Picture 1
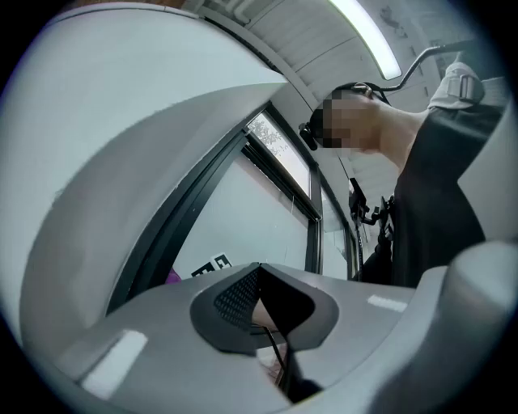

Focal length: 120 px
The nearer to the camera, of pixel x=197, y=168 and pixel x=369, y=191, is pixel x=197, y=168.
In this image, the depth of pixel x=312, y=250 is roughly 85.9 cm.
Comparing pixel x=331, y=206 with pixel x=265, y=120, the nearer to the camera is pixel x=265, y=120.
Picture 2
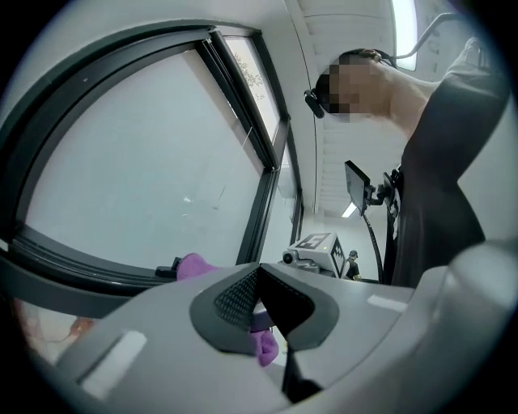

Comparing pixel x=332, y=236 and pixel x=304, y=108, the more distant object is pixel x=304, y=108.
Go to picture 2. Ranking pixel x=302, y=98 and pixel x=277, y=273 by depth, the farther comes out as pixel x=302, y=98.
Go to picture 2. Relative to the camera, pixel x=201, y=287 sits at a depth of 6.5 cm.
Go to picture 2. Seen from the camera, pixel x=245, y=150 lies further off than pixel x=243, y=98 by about 22.6 cm.
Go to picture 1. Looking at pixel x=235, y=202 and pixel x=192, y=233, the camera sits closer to pixel x=192, y=233.
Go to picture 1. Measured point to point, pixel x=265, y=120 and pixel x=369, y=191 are 220.6 cm apart.
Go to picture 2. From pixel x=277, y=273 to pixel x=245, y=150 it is 70.2 cm.
